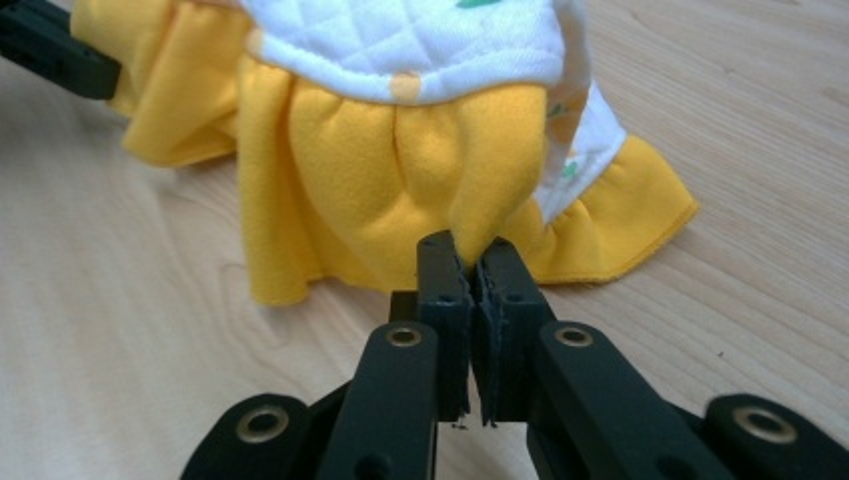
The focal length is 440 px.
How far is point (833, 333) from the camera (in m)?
0.126
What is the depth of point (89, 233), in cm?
18.6
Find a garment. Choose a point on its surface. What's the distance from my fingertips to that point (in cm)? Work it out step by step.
Where the fingertips would meet: pixel (457, 273), depth ≈ 11.2 cm
Garment: pixel (413, 117), depth ≈ 9.6 cm
Ahead = object depth − fingertip depth = 9.6 − 11.2 = -1.6 cm
Right of the fingertips ≈ -1.1 cm
Down from the fingertips ≈ -3.6 cm
Distance = √(ahead² + right² + down²) = √((-1.6)² + (-1.1)² + (-3.6)²) = 4.1 cm
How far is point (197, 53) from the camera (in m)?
0.157
